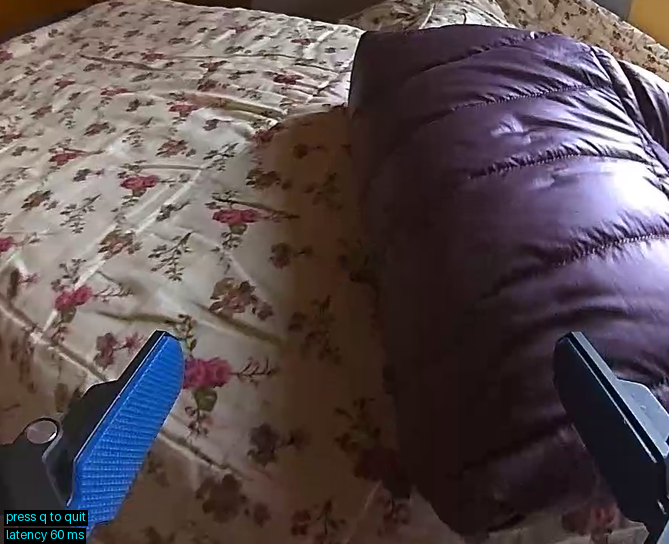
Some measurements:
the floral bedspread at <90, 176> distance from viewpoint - 31 cm
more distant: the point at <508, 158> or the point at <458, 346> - The point at <508, 158>
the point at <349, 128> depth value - 33 cm
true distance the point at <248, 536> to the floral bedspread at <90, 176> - 27 cm
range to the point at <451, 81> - 23 cm
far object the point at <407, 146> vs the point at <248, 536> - The point at <407, 146>
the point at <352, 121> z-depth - 31 cm
